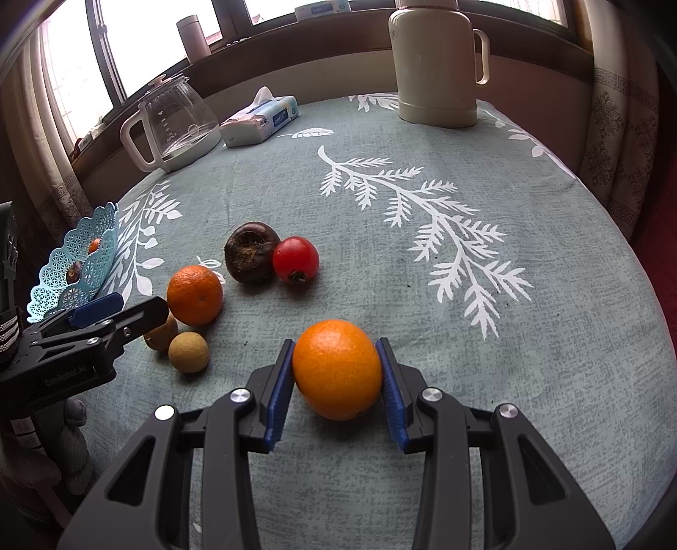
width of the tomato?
2.9 cm.
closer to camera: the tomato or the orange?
The orange.
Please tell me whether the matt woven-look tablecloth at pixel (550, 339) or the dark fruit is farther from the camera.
The dark fruit.
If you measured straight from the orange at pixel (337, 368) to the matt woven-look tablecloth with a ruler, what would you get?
11.5 cm.
